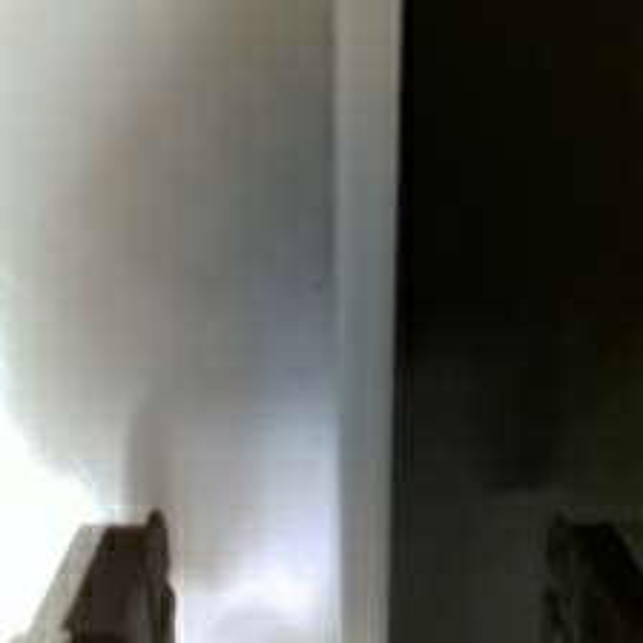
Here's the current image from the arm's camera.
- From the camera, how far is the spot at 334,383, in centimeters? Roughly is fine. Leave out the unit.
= 8
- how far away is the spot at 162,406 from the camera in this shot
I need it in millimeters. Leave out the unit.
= 89
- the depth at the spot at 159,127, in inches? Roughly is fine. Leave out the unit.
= 3
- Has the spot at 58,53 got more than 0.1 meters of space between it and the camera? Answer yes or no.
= no
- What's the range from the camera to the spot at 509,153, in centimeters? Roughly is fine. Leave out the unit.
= 8
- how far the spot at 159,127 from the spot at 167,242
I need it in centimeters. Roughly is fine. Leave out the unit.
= 1
